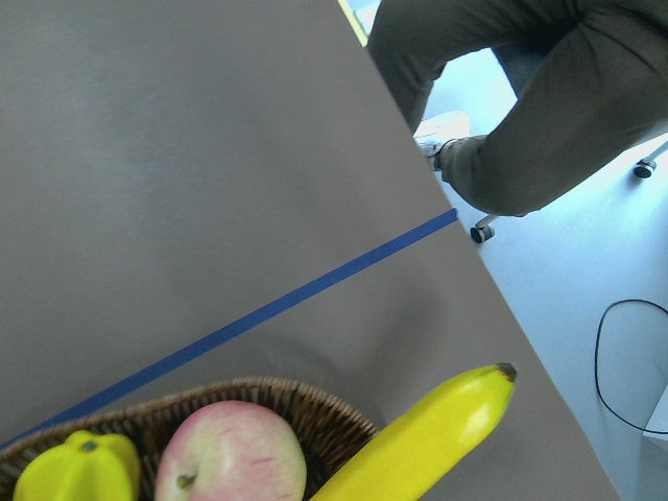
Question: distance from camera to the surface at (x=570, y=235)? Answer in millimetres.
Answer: approximately 1306 millimetres

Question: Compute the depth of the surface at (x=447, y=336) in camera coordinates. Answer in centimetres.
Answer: approximately 36.4 centimetres

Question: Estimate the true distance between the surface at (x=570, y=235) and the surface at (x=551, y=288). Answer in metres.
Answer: approximately 0.161 metres

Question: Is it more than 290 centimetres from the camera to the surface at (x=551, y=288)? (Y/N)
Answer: N

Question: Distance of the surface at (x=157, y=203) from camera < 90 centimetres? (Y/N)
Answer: Y

